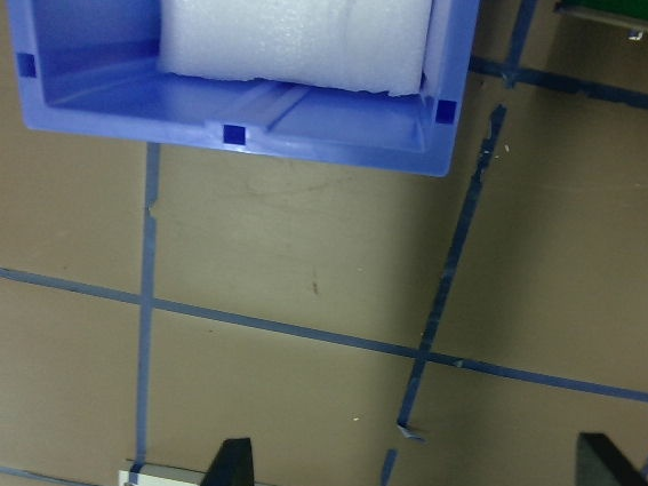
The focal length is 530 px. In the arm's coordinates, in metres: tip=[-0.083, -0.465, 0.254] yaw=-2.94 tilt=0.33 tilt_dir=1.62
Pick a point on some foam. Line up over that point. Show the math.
Foam: pixel (351, 36)
Spot straight below the gripper: (403, 189)
Offset right in the image ≈ -0.034 m
Offset up in the image ≈ 0.108 m
Image right, in the arm's axes = (cos(yaw), sin(yaw)) = (cos(-2.94), sin(-2.94)) = (-0.980, -0.200)
Image up, in the arm's axes = (-sin(yaw), cos(yaw)) = (0.200, -0.980)
Move = offset right × image right + offset up × image up = -0.034 × (-0.980, -0.200) + 0.108 × (0.200, -0.980) = (0.055, -0.099) m
Target = tip + move = (-0.083, -0.465) + (0.055, -0.099) = (-0.028, -0.564) m
Distance to move = √(0.055² + (-0.099)²) = 0.113 m
Already lined up (within 0.02 m)? 0.113 ≥ 0.02, so no
